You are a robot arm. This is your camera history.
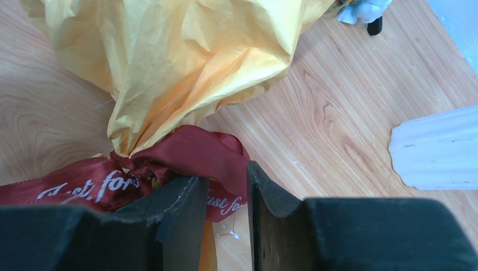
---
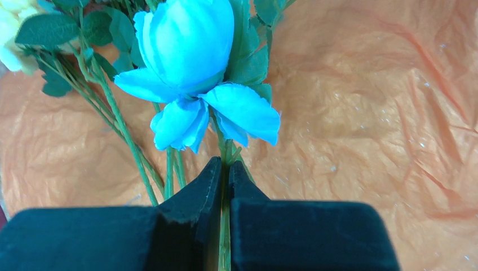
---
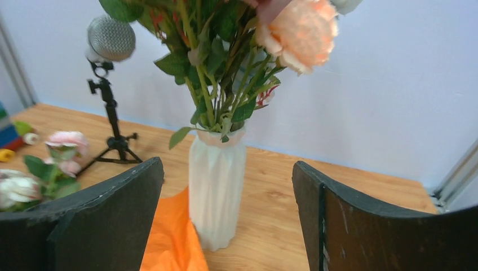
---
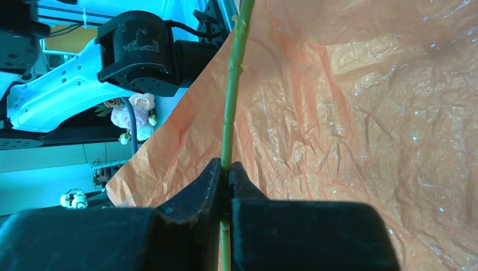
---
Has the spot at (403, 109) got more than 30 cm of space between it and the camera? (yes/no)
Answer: No
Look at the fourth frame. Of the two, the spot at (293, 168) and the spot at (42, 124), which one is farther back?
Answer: The spot at (42, 124)
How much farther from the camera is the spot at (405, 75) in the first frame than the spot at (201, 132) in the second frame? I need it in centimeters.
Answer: 21.8 cm
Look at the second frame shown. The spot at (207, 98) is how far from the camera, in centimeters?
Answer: About 9.9 cm
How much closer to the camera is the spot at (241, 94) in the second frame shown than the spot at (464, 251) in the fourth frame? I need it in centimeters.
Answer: 2.6 cm
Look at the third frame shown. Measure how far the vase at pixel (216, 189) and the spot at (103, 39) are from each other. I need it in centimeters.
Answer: About 21.9 cm
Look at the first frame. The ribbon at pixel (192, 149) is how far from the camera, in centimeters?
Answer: About 11.3 cm
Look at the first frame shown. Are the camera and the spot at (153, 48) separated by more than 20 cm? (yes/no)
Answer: No
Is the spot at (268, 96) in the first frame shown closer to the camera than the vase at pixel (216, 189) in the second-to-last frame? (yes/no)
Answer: Yes
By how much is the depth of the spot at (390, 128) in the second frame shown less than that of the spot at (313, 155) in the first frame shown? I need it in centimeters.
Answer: 3.4 cm
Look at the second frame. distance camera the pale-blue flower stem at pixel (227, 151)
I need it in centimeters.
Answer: About 12.7 cm
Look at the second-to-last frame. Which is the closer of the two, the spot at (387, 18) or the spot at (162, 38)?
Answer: The spot at (162, 38)
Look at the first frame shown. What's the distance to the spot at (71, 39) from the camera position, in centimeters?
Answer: About 8.2 cm
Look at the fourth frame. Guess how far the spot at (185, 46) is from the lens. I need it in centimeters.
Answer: About 30.3 cm
